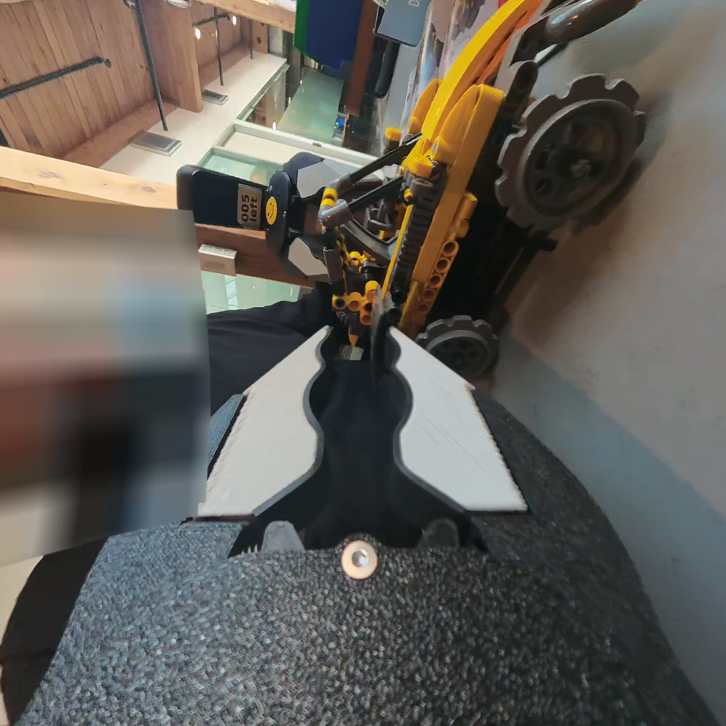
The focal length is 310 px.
the camera and pixel (723, 80) less than 6 cm apart?
=> No
Give me the depth of pixel (457, 278). Use centimeters. Number only.
=> 15.1
Hey, which is nearer the camera, pixel (641, 171) or pixel (693, 673)?
=> pixel (693, 673)
How much distance separates the camera from pixel (226, 235), in centimeters? Number only.
=> 94.3
What distance is pixel (500, 137) from the camera at, in centimeters? Number only.
=> 10.7
Depth to pixel (178, 699), please. Use centimeters. Number only.
=> 3.8
